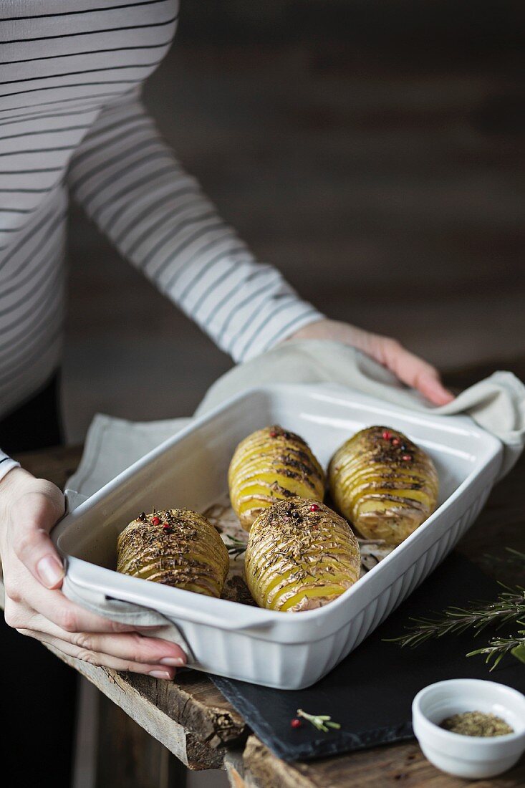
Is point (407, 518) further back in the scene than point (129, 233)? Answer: no
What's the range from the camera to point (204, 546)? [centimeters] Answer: Point (204, 546) sits about 86.6 cm away.
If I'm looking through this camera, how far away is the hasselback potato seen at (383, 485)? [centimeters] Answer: 94.2 cm.
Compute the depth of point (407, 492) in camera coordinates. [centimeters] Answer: 94.1 cm or so.
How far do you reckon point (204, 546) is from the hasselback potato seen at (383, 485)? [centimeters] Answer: Just about 14.8 cm.
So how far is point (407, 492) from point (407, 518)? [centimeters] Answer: My estimate is 1.8 cm.
